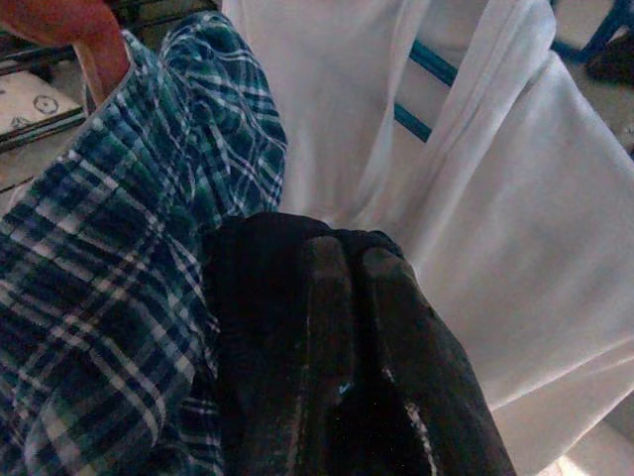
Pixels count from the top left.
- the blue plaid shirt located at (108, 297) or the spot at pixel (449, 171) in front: blue plaid shirt located at (108, 297)
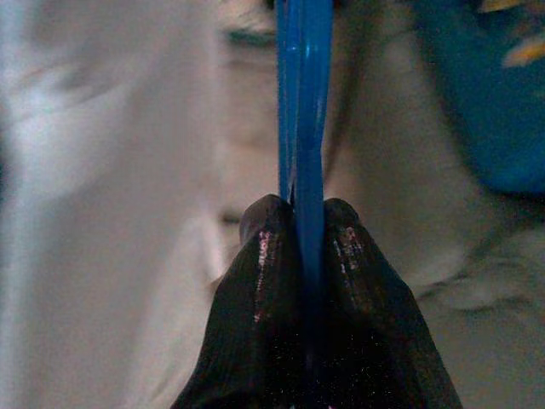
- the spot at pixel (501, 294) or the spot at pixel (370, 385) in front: spot at pixel (370, 385)
